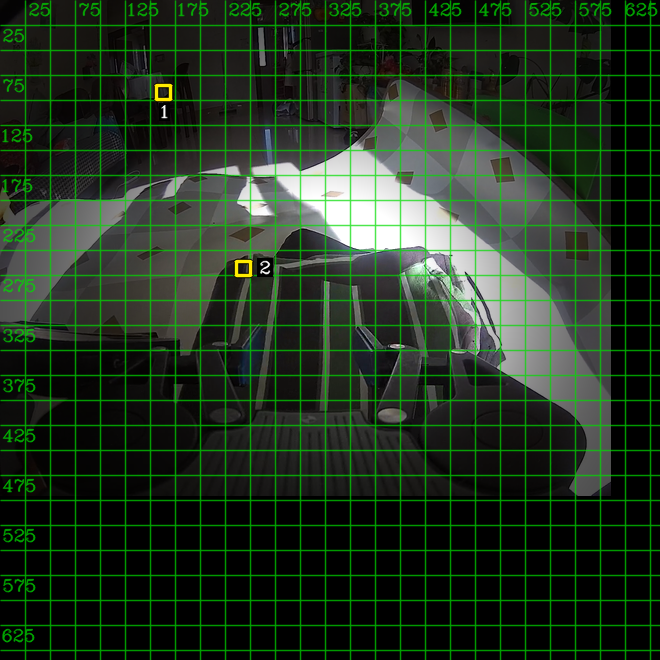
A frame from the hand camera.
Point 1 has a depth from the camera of 6.6 ft.
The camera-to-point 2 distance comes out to 0.9 ft.
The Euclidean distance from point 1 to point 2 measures 8.7 ft.
